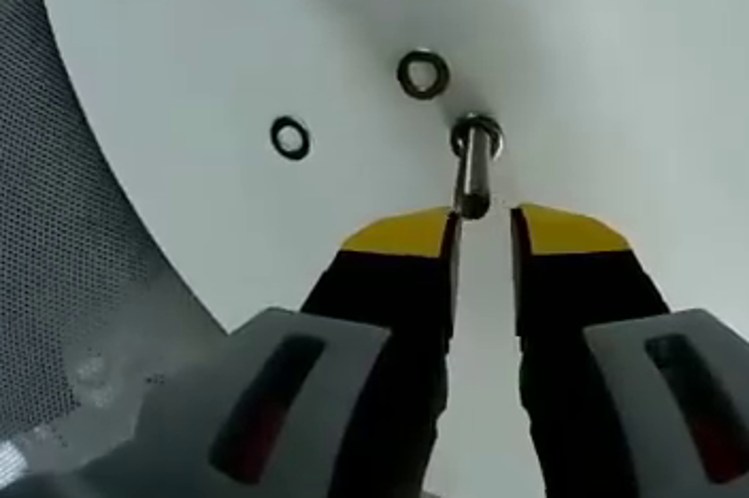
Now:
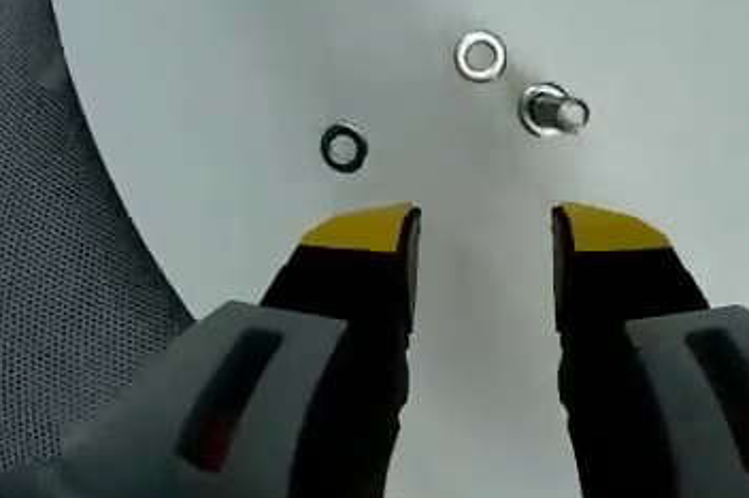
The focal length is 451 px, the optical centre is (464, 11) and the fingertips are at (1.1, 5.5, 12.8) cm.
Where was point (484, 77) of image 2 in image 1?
[424, 94]
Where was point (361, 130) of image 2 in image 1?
[306, 124]
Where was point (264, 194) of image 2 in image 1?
[222, 172]
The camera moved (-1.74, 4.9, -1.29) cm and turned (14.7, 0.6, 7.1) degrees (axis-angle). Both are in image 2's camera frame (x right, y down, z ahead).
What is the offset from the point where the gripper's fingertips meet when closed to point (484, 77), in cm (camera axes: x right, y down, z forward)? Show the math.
Match in image 1: (424, 94)
Lens distortion: small
Corrected for the turn = (424, 94) rotated by (-14.7, -0.6, -7.1) degrees = (435, 228)
Disparity in y = 228 - 77 = 151 px
Pixels from centre = 228 - 11 = 217 px
Depth = (focal length * move down - pixels from centre * move ahead) / disparity = (451 * 4.9 - 217 * (-1.29)) / 151 = (2209.9 - (-279.93)) / 151 = 2489.83 / 151 = 16.5 cm
Right of the camera = (x - centre x) * depth / focal length = (484 - 464) * 16.5 / 451 = 0.7 cm
Down from the camera = (y - centre y) * depth / focal length = (77 - 11) * 16.5 / 451 = 2.4 cm
Offset = (right, down, depth) - fingertips = (0.7, 2.4, 16.5) - (1.1, 5.5, 12.8) = (-0.4, -3.1, 3.7) cm
Is that point where the fingertips would close? no
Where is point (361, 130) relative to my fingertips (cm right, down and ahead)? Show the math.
Match in image 1: (306, 124)
Lens distortion: small
Corrected for the turn = (306, 124) rotated by (-14.7, -0.6, -7.1) degrees = (307, 281)
Disparity in y = 281 - 130 = 151 px
Pixels from centre = 281 - 11 = 270 px
Depth = (focal length * move down - pixels from centre * move ahead) / disparity = (451 * 4.9 - 270 * (-1.29)) / 151 = (2209.9 - (-348.3)) / 151 = 2558.2 / 151 = 16.9 cm
Right of the camera ≈ -4.1 cm
Down from the camera ≈ 4.7 cm
Offset = (right, down, depth) - fingertips = (-4.1, 4.7, 16.9) - (1.1, 5.5, 12.8) = (-5.2, -0.8, 4.1) cm
Is that point where the fingertips would close? no
